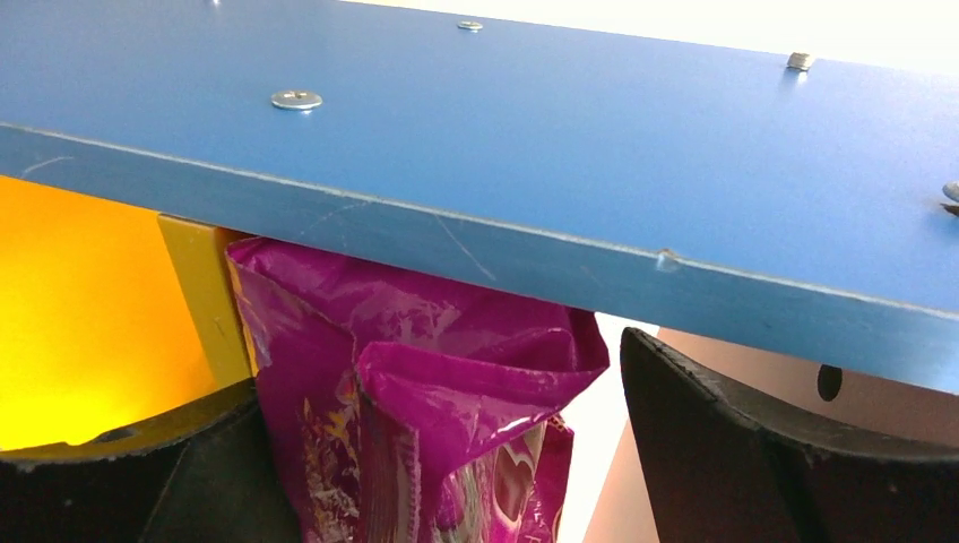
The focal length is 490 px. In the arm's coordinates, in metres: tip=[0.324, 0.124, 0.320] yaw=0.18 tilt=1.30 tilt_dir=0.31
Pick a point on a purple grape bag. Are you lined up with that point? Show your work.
Purple grape bag: pixel (421, 368)
Spot straight below the gripper: (47, 240)
Offset right in the image: about -0.052 m (measured parallel to the ground, though from here the point appears right of the landing spot)
Offset up in the image: about 0.054 m (measured parallel to the ground, though from here the point appears below the landing spot)
Image right, in the arm's axes = (cos(yaw), sin(yaw)) = (cos(0.18), sin(0.18)) = (0.984, 0.179)
Image up, in the arm's axes = (-sin(yaw), cos(yaw)) = (-0.179, 0.984)
Move = offset right * image right + offset up * image up = -0.052 * (0.984, 0.179) + 0.054 * (-0.179, 0.984) = (-0.061, 0.044) m
Target = tip + move = (0.324, 0.124) + (-0.061, 0.044) = (0.263, 0.168) m
Length of the move = sqrt((-0.061)^2 + 0.044^2) = 0.075 m
Lined up (within 0.02 m)? 0.075 >= 0.02, so no
